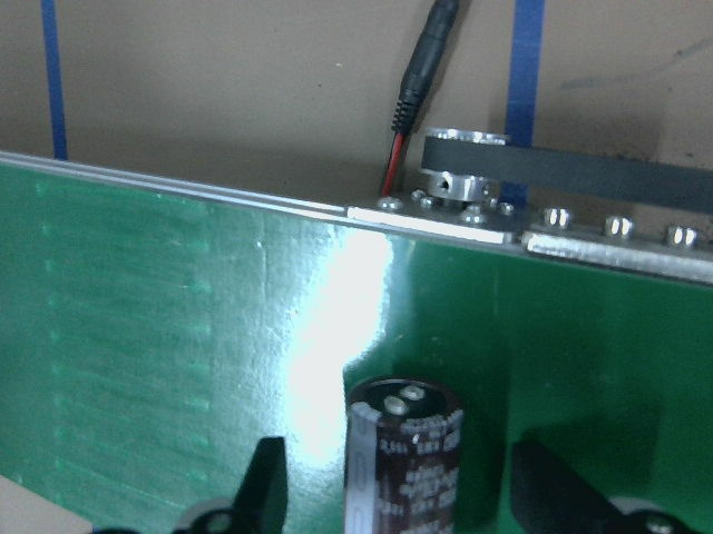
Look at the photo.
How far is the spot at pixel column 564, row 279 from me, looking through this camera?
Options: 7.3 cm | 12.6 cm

12.6 cm

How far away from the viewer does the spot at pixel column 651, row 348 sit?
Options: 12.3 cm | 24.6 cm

12.3 cm

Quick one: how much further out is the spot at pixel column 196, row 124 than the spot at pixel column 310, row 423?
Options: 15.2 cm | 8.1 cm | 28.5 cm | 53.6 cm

8.1 cm

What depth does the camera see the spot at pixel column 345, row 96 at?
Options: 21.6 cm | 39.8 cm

21.6 cm

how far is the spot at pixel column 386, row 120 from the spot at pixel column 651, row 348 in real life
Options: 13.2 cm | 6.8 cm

13.2 cm

